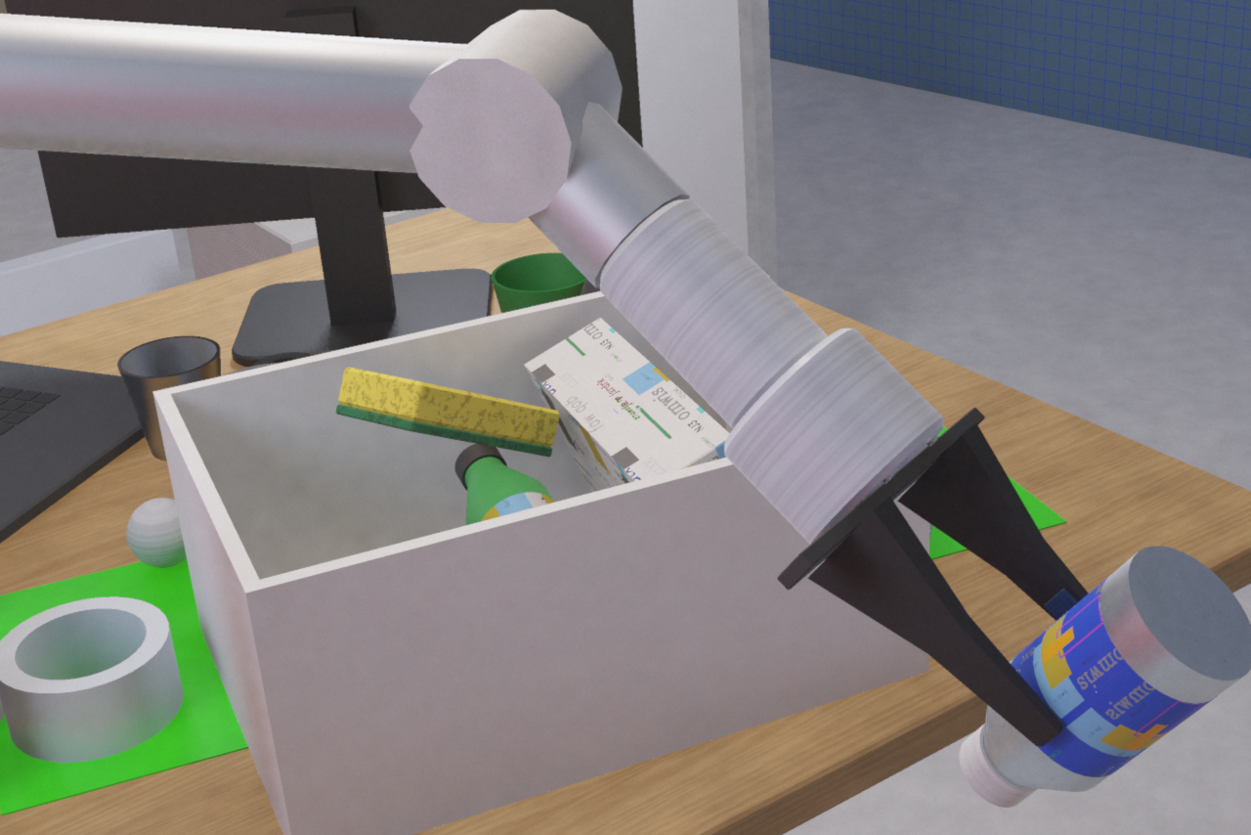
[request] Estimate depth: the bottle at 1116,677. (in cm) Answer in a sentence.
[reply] The bottle at 1116,677 has a depth from the camera of 60.3 centimetres.
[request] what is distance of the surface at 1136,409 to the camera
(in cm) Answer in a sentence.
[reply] Relative to the camera, the surface at 1136,409 sits at a depth of 335.9 centimetres.
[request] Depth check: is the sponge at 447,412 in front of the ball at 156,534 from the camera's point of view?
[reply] yes
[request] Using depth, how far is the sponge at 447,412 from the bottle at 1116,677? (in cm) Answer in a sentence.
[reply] The estimated distance from the bottle at 1116,677 to the sponge at 447,412 is 51.0 centimetres.
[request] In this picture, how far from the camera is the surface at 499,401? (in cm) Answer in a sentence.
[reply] In this image, the depth of the surface at 499,401 is roughly 105.8 centimetres.
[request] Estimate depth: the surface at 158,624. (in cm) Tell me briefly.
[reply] The camera depth at the surface at 158,624 is 108.9 centimetres.
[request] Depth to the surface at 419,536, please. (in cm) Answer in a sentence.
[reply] From the viewpoint of this photo, the surface at 419,536 is 119.6 centimetres away.
